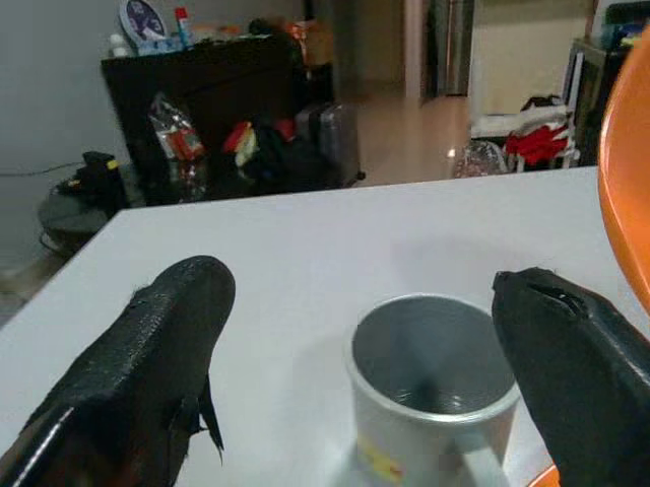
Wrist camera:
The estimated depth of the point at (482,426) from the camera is 0.163 metres.
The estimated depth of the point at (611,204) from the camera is 0.168 metres.
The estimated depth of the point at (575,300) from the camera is 0.075 metres.
